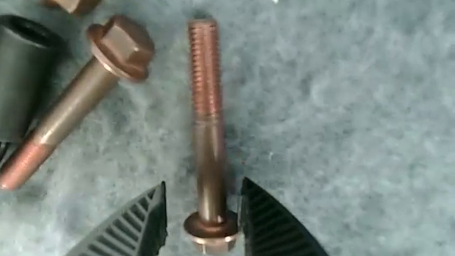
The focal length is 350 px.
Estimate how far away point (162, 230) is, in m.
0.120
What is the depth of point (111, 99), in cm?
12.5
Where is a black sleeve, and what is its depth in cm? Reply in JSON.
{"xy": [11, 78], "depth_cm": 11.4}
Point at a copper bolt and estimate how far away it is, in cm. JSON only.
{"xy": [208, 145], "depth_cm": 12.4}
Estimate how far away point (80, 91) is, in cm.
11.6
